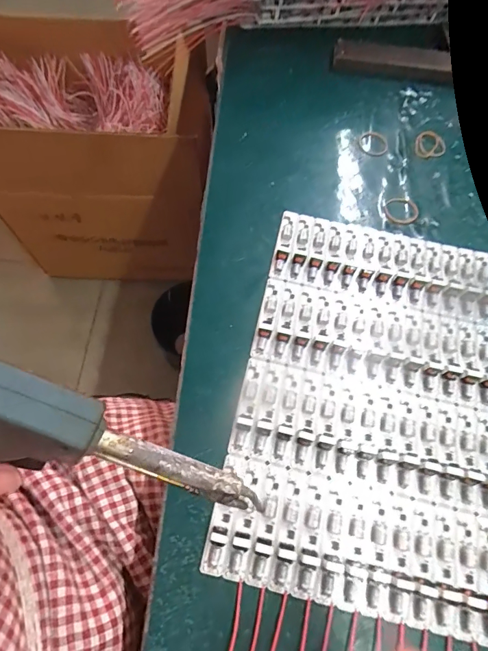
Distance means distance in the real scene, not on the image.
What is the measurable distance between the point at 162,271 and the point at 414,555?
0.90m

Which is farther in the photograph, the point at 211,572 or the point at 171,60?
the point at 171,60

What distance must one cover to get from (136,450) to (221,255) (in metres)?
0.20

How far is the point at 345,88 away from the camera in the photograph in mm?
442

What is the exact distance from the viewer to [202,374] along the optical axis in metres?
0.31

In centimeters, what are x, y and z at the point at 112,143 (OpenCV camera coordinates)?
(-22.6, -31.2, 67.3)

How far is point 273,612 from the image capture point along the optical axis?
0.25m

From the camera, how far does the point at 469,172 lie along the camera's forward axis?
1.308 ft

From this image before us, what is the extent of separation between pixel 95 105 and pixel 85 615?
99.4 cm

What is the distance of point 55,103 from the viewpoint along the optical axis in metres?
0.90

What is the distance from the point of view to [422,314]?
332mm

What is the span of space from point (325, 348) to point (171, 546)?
17.9 centimetres

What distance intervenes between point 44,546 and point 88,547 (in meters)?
0.03

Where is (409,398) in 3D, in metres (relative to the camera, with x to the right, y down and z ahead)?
(0.128, 0.057, 0.304)

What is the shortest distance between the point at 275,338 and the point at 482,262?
204 mm

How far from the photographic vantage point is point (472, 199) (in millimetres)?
384

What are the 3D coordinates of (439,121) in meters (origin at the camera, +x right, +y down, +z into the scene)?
(0.214, -0.223, 0.428)

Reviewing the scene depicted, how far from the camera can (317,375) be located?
12.19 inches

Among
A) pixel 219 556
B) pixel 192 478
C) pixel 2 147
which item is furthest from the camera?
pixel 2 147

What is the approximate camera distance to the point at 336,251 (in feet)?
1.14

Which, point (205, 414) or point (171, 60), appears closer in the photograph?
point (205, 414)

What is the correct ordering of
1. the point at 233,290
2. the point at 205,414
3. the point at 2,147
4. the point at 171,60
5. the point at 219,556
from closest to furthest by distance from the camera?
the point at 219,556 < the point at 205,414 < the point at 233,290 < the point at 2,147 < the point at 171,60

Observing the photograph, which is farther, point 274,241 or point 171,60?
point 171,60
